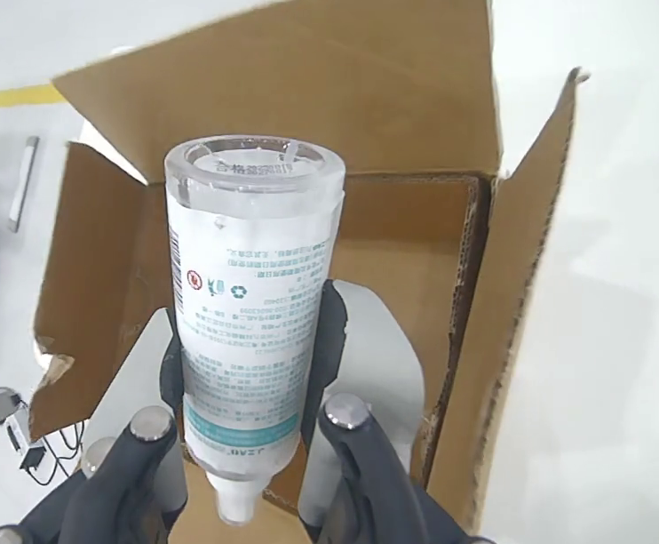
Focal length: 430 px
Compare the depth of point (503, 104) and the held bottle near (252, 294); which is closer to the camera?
The held bottle near (252, 294).
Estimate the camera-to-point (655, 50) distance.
15.0 in.
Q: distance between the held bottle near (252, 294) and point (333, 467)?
1.6 in.
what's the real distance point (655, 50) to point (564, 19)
3.1 in.
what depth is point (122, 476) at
2.7 in.
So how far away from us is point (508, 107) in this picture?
16.7 in.
